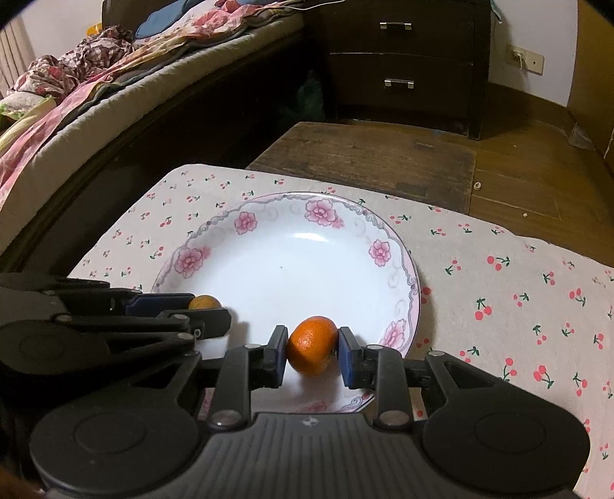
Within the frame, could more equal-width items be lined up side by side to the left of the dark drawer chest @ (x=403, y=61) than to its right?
Yes
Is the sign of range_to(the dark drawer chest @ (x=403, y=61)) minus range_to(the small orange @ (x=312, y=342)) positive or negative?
Positive
